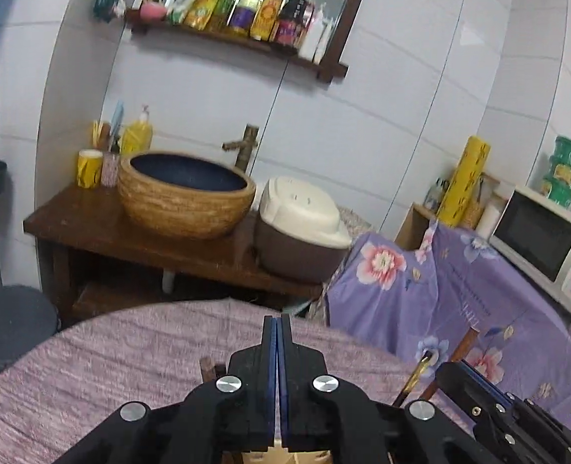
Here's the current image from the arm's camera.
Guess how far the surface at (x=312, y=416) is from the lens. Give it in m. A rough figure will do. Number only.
0.07
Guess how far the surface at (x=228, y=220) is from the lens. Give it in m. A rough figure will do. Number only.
0.74
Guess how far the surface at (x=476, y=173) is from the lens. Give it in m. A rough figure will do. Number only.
0.97
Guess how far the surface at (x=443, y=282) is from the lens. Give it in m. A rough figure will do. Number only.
0.95
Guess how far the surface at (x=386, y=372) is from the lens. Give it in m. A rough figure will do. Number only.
0.51
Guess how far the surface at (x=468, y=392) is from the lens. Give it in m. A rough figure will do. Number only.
0.12
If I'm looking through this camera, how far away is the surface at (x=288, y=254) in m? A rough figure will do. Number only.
0.69
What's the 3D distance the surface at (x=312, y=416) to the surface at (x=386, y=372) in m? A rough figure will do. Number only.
0.52
